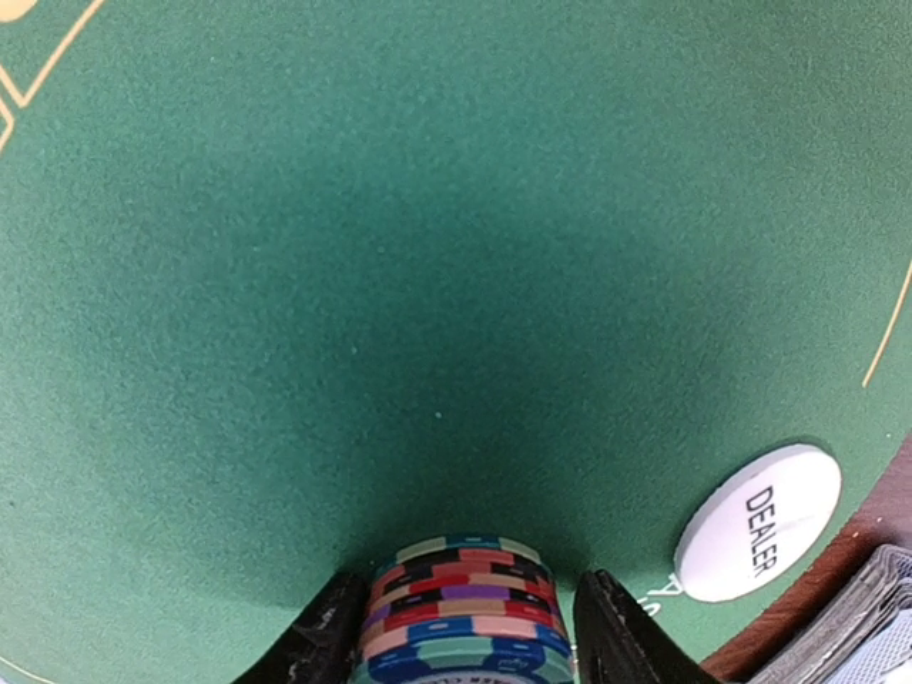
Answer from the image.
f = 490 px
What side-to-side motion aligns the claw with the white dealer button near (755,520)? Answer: My estimate is 6.5 centimetres right.
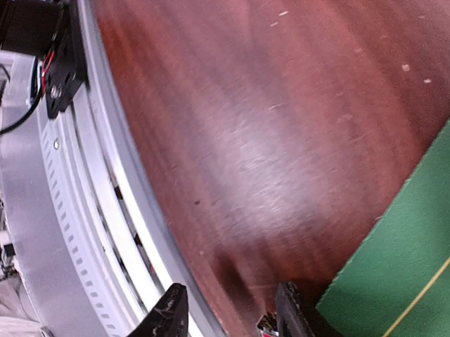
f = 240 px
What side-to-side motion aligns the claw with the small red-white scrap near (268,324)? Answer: My estimate is 1.8 centimetres right.
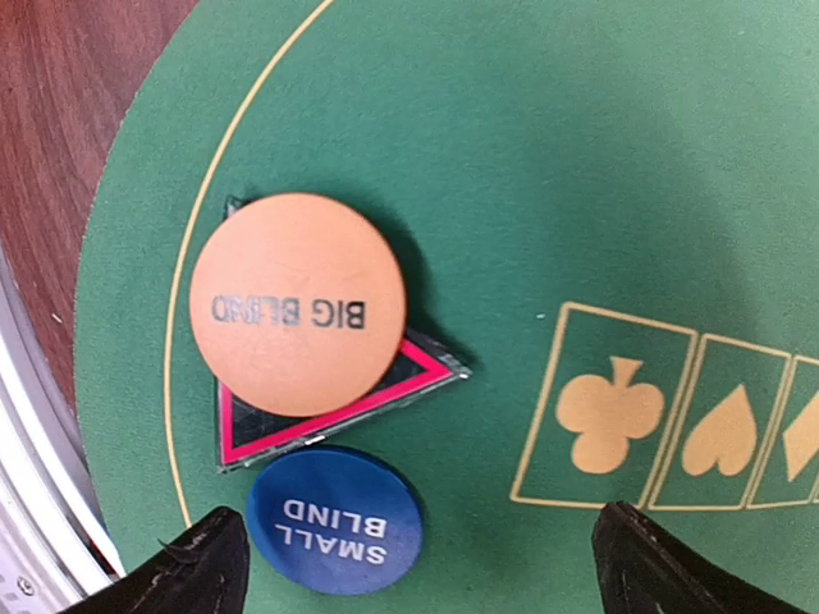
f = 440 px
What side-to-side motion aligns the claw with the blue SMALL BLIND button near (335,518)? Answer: My estimate is 2.2 centimetres left.
